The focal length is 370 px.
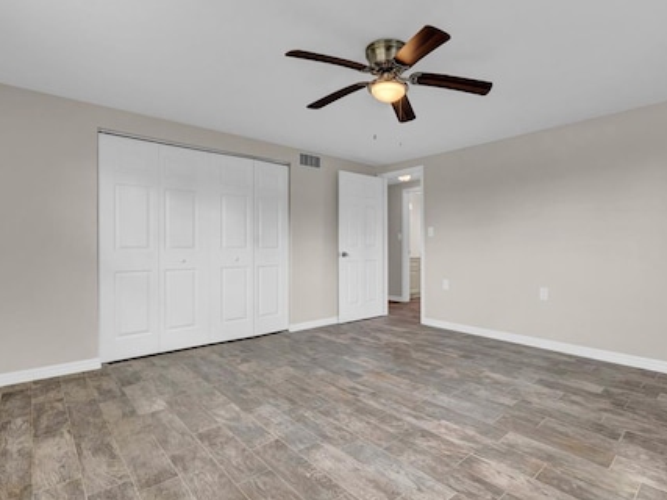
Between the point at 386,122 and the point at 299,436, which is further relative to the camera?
the point at 386,122

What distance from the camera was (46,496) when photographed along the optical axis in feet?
6.04

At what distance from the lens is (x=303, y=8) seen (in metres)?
1.93

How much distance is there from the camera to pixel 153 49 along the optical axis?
2508 millimetres

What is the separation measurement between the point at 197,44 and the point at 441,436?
2766mm

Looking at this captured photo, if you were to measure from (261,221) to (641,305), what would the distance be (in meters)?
4.01

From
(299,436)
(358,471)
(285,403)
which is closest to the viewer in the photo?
(358,471)

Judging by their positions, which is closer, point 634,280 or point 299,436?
point 299,436

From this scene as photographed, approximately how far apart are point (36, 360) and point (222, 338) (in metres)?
1.49

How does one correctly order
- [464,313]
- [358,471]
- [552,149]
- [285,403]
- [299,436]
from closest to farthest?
[358,471], [299,436], [285,403], [552,149], [464,313]

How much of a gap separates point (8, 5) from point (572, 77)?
342cm

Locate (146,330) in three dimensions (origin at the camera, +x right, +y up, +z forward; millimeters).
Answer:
(-1727, -764, 3871)

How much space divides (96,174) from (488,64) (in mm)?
3407

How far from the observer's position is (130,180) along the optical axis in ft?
12.4

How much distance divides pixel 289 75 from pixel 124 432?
250cm

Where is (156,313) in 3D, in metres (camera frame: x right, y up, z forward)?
(-1.66, -0.61, 3.93)

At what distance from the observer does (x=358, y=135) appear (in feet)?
13.3

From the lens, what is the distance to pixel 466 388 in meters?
2.69

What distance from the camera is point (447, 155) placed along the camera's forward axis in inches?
180

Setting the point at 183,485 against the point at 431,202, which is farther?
the point at 431,202

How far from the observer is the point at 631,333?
9.56ft

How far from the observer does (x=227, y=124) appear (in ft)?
13.0

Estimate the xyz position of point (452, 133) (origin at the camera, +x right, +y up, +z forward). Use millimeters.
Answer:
(1335, 1283, 3848)
